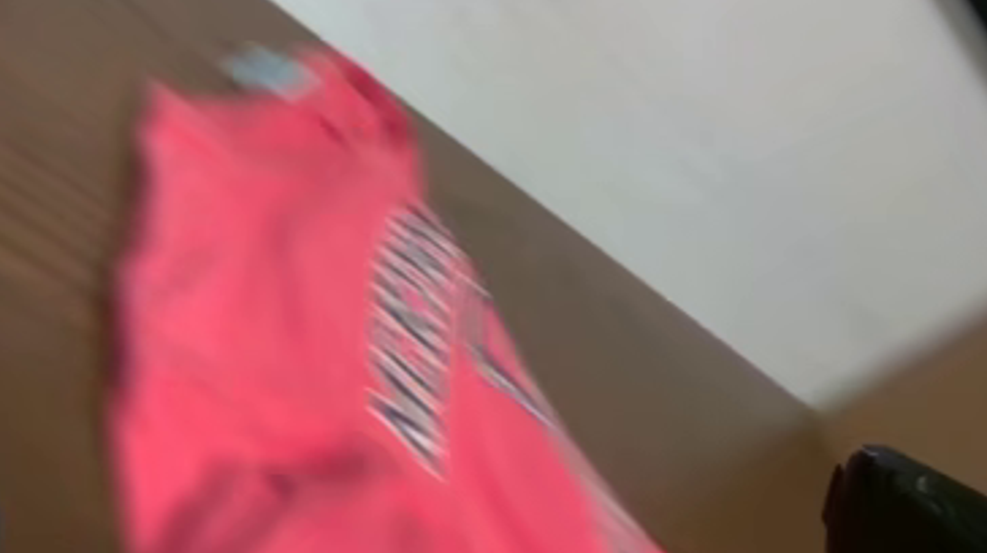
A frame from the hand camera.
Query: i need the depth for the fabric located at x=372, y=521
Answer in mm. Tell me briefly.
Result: I'd estimate 351 millimetres.
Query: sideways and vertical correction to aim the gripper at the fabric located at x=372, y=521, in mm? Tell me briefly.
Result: Jog 15 millimetres left and 203 millimetres down.
